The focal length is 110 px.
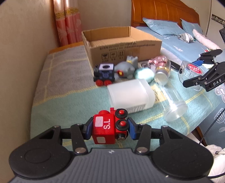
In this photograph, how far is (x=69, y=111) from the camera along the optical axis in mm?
215

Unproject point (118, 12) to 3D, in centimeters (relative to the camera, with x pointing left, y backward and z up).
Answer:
(-9.7, -114.2, 114.6)

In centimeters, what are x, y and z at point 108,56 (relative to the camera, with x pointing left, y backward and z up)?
(0.8, -28.2, 10.7)

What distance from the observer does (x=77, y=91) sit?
0.835ft

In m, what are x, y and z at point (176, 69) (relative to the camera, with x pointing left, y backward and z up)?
(-0.226, -0.305, 0.086)

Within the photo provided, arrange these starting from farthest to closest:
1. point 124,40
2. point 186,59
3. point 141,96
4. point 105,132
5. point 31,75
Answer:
point 186,59
point 124,40
point 31,75
point 141,96
point 105,132

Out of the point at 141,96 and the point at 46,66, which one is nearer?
the point at 141,96

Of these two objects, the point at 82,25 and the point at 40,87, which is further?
the point at 82,25

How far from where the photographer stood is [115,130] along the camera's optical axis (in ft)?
0.414

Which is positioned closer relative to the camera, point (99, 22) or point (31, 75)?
point (31, 75)

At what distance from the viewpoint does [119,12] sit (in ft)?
3.765

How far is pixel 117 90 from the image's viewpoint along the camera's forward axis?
189mm

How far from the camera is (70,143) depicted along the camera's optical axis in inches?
6.53

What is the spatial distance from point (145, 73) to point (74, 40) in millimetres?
695

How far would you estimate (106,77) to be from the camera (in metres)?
0.244

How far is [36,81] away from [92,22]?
50.10 inches

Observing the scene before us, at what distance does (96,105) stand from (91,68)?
0.140m

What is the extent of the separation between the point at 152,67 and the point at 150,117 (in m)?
0.195

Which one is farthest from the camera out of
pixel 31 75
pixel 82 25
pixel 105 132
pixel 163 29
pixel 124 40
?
pixel 82 25

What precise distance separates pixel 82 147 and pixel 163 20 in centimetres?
176.8

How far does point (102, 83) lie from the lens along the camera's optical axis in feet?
0.850

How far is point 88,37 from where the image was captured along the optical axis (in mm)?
437

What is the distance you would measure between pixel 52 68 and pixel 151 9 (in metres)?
1.527
